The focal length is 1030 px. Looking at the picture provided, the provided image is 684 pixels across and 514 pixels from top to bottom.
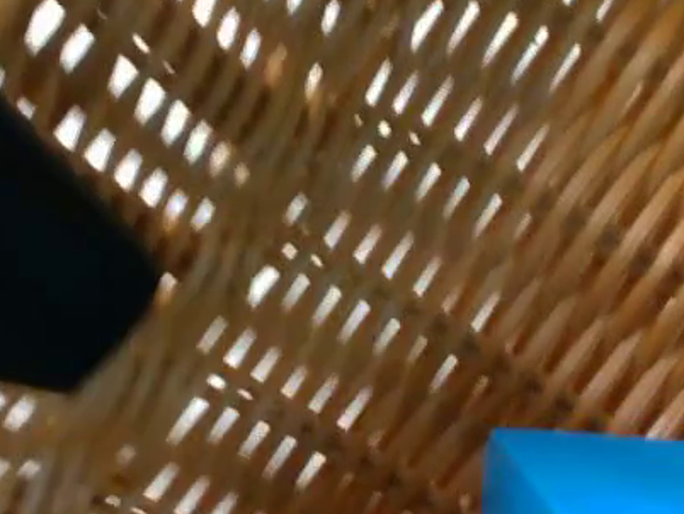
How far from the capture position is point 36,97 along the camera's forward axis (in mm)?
121

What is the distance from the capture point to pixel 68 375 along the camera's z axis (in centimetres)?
13.1

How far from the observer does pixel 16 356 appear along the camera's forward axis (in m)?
0.13

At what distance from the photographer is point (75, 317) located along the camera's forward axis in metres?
0.13

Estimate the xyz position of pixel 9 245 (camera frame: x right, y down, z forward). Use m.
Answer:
(-0.039, -0.001, 0.122)

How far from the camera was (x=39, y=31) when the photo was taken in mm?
121

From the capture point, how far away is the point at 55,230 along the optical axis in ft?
0.41

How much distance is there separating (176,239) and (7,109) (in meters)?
0.03

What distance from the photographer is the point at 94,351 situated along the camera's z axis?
0.13 metres

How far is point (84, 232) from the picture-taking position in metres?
0.13

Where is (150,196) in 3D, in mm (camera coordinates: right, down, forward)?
(-25, -8, 139)

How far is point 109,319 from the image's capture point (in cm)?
13.4

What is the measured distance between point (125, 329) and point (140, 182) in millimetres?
19

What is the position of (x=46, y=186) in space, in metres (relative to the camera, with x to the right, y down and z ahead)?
(-0.035, -0.008, 0.123)
